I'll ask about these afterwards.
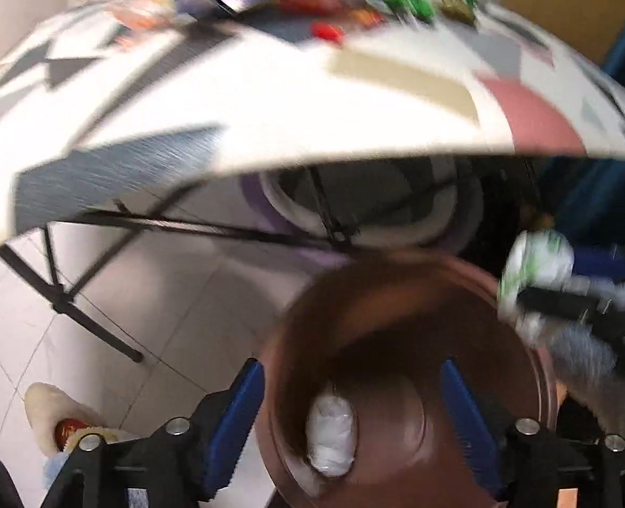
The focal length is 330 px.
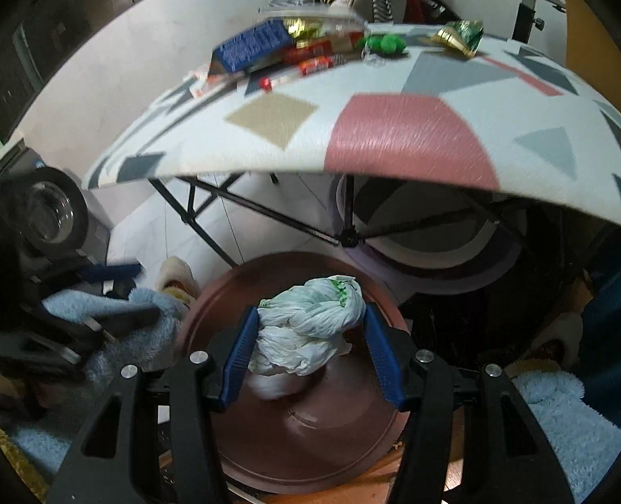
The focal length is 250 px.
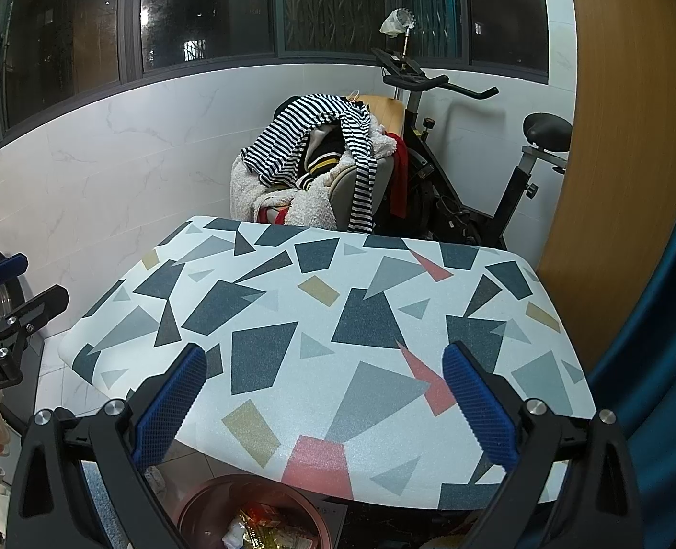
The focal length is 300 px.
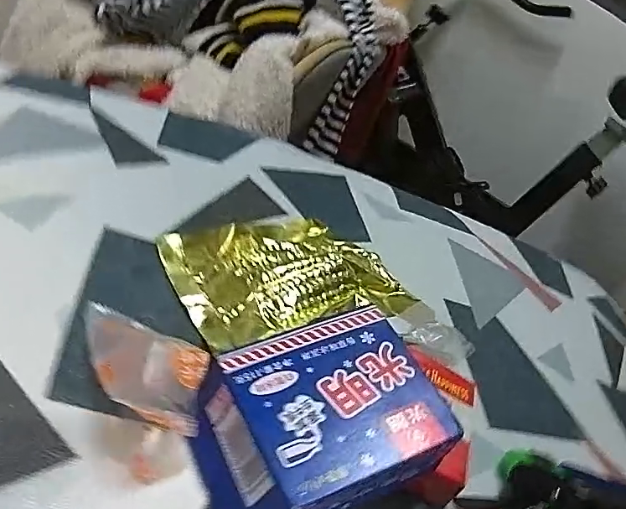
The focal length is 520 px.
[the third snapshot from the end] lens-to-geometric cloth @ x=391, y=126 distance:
10.9 cm
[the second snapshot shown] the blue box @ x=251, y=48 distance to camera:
19.0 cm
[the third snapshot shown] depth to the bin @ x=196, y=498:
34.9 cm
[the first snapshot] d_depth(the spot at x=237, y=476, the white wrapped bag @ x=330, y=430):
9.4 cm
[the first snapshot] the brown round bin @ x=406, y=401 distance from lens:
40.1 cm
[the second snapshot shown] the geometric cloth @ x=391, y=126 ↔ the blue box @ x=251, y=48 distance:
20.3 cm
